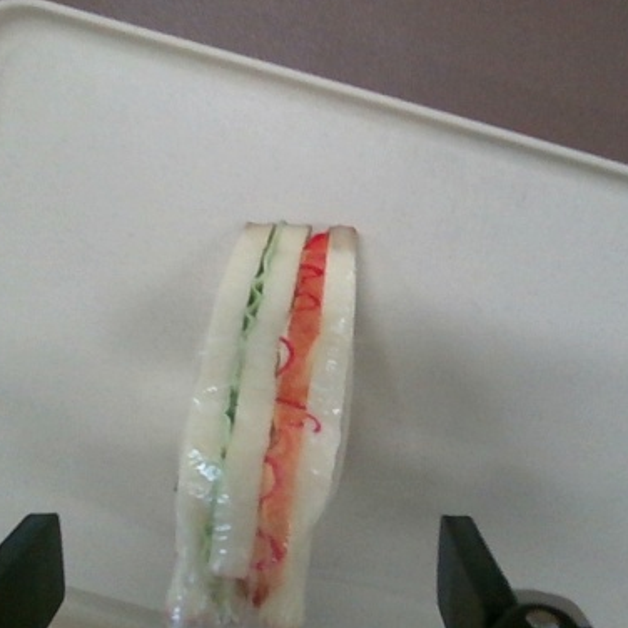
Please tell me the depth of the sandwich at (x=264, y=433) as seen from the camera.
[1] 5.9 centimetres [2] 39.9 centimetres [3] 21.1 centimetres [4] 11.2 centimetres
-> [3]
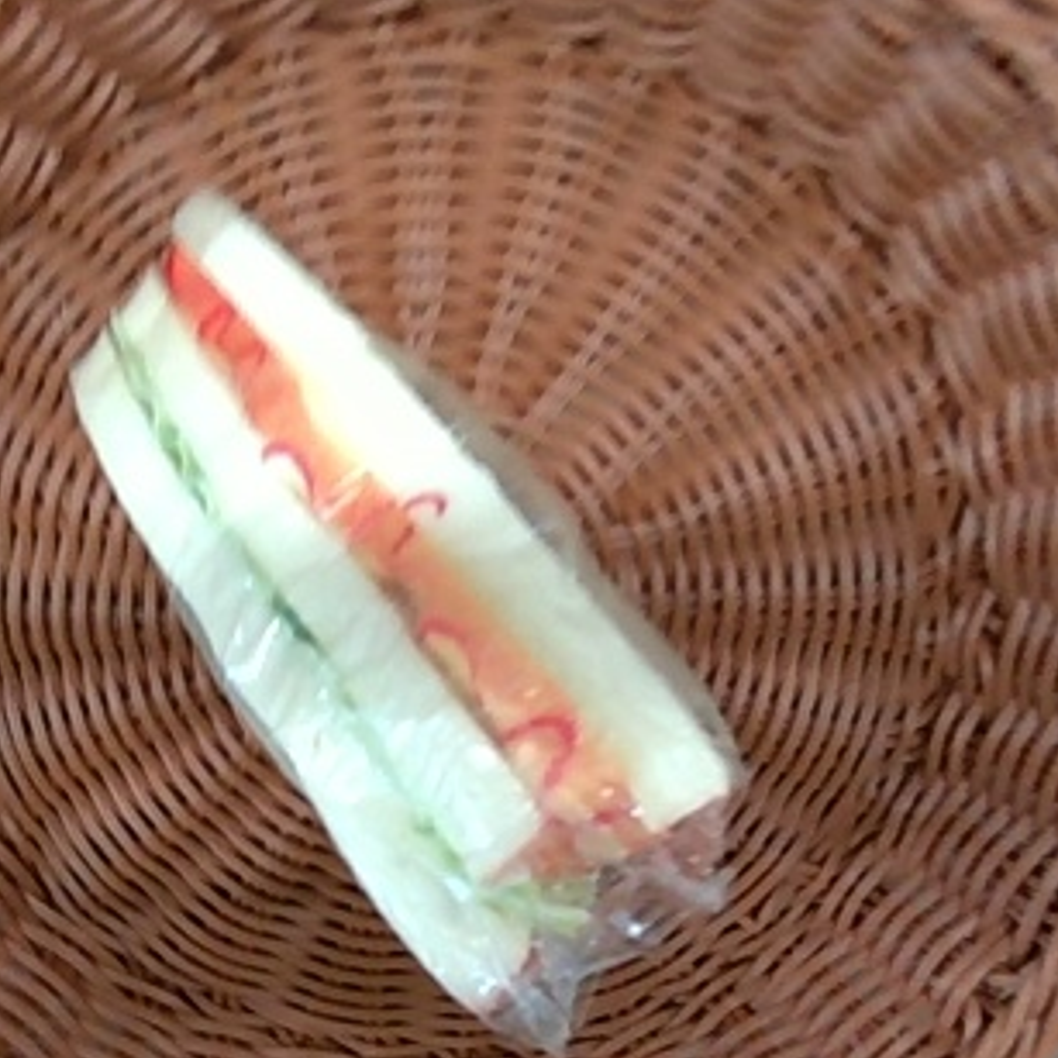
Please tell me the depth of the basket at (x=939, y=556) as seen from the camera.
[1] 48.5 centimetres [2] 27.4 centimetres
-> [2]
